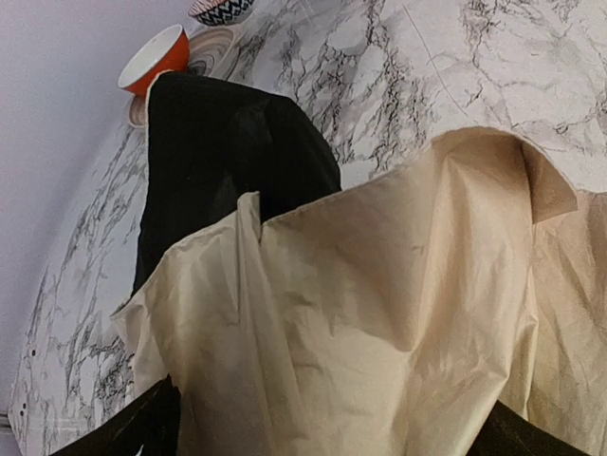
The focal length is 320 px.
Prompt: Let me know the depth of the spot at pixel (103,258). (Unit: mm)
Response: 320

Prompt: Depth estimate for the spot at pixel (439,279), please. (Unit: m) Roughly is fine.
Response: 0.09

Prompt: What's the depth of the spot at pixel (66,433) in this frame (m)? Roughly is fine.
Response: 0.25

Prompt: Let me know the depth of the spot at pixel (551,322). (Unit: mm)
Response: 132

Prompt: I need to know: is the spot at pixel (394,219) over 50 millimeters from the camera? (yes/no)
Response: yes

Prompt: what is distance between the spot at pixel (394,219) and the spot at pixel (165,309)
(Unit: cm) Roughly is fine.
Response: 8

